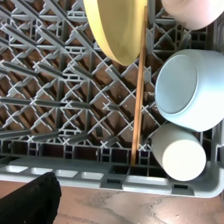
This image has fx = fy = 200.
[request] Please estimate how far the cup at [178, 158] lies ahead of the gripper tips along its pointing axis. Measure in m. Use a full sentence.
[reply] For the fingertips to be even with the cup at [178, 158], the arm must advance 0.138 m.
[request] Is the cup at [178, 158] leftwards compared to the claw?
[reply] No.
